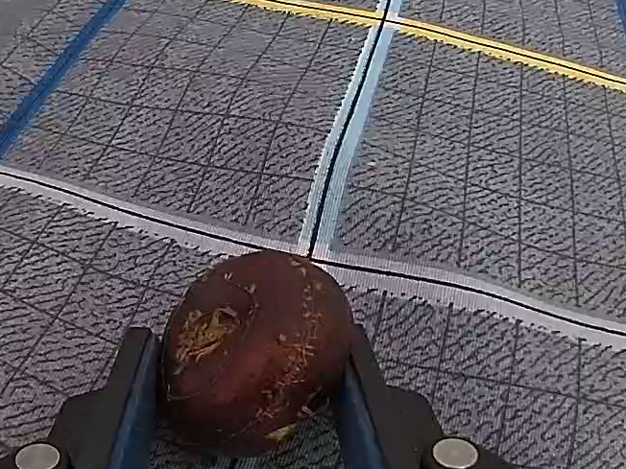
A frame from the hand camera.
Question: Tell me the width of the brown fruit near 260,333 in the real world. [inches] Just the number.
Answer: 1.3

